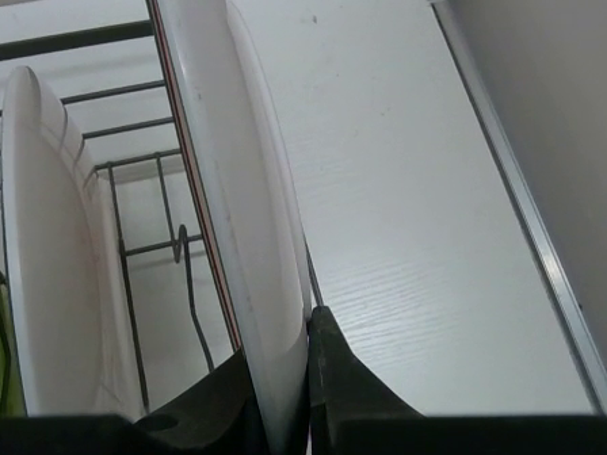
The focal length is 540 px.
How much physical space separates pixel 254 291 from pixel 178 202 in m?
0.281

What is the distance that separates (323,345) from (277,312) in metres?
0.017

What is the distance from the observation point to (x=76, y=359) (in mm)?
152

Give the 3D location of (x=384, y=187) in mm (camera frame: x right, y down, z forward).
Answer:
(55, -27, 367)

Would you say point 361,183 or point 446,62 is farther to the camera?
point 446,62

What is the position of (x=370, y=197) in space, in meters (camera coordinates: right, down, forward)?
(0.046, -0.020, 0.364)

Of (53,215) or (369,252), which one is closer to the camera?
(53,215)

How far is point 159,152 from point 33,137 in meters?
0.208

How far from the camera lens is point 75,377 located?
148mm

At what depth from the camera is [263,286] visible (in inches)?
3.70

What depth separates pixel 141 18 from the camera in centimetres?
41.2

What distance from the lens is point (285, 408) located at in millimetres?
95

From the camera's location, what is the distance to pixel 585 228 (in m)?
0.364

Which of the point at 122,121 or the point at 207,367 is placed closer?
the point at 207,367

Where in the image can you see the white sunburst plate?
[222,152]

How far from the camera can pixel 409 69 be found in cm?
40.2

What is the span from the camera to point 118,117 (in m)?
0.379

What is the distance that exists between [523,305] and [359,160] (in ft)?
0.478

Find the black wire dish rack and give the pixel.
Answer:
(155, 191)
